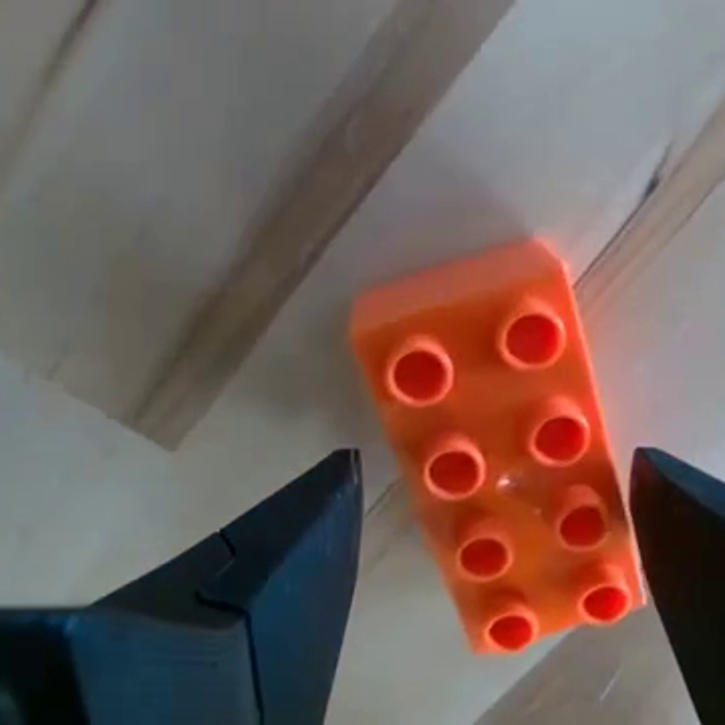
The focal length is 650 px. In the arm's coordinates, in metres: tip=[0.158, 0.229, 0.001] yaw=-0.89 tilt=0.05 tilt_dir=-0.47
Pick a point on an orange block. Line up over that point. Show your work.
Orange block: at (502, 474)
Where the gripper would land: (506, 474)
Error right in the image ~ -0.002 m
Error up in the image ~ 0.004 m
Image right, in the arm's axes = (cos(yaw), sin(yaw)) = (cos(-0.89), sin(-0.89)) = (0.629, -0.777)
Image up, in the arm's axes = (-sin(yaw), cos(yaw)) = (0.777, 0.629)
Move = error right * image right + error up * image up = -0.002 * (0.629, -0.777) + 0.004 * (0.777, 0.629) = (0.002, 0.004) m
Goal = tip + move = (0.158, 0.229) + (0.002, 0.004) = (0.160, 0.233) m
Length of the move = sqrt(0.002**2 + 0.004**2) = 0.004 m
Lined up before moving (within 0.02 m)? 0.004 < 0.02, so yes
